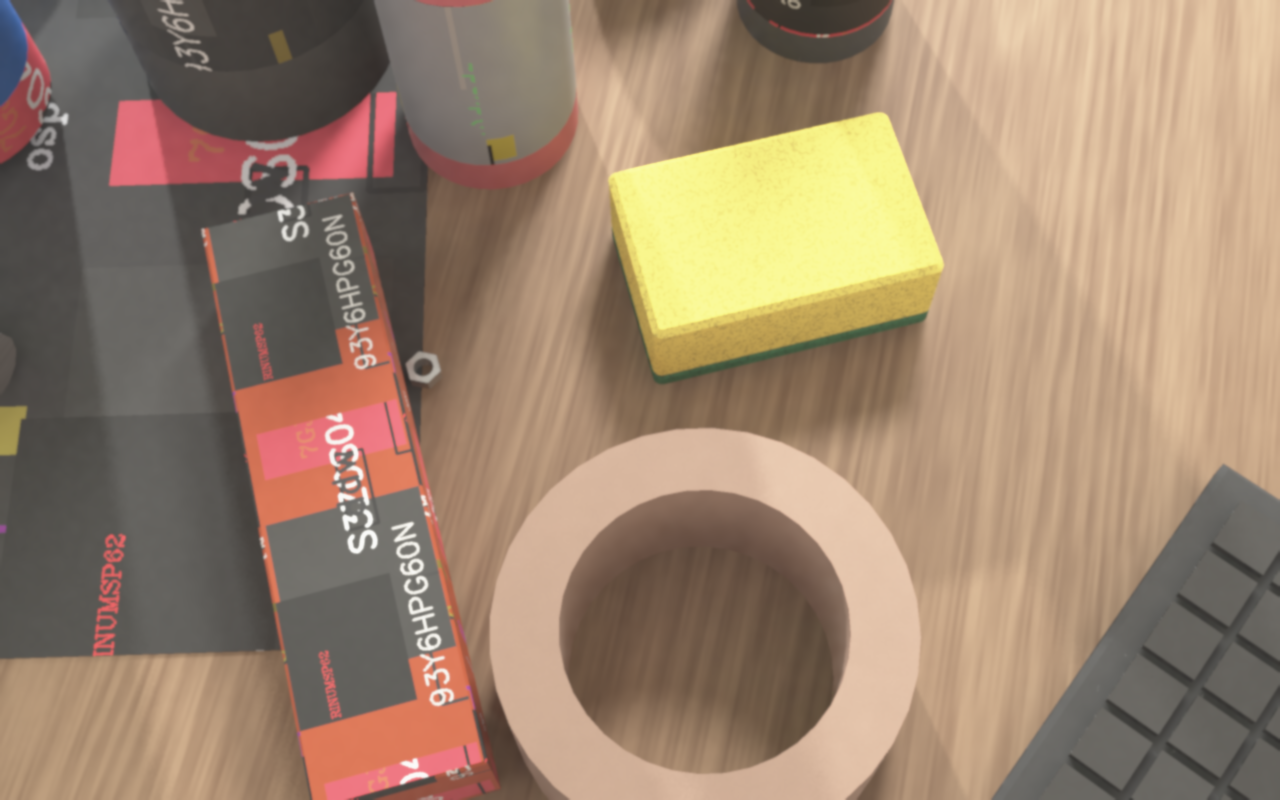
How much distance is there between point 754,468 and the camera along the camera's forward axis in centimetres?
43.7

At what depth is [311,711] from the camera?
0.421m

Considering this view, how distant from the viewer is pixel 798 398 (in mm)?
498

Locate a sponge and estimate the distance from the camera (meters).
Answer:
(773, 247), 0.478 meters

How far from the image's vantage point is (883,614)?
1.379ft

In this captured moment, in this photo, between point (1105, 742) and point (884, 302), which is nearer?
point (1105, 742)

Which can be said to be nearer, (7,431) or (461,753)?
(461,753)

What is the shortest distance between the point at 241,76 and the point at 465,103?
2.98 inches

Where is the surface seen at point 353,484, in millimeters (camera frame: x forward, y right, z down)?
(446, -79, 23)

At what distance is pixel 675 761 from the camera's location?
453mm

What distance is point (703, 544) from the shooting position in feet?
1.565

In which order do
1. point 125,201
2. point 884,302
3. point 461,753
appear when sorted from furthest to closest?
point 125,201
point 884,302
point 461,753

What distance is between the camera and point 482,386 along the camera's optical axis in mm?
501

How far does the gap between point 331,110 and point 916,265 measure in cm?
20.1

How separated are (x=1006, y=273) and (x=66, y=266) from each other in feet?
0.989

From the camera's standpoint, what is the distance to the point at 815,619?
46.9 cm

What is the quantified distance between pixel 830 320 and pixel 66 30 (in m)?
0.284

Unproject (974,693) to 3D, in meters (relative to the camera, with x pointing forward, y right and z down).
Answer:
(0.460, 0.095, 0.084)
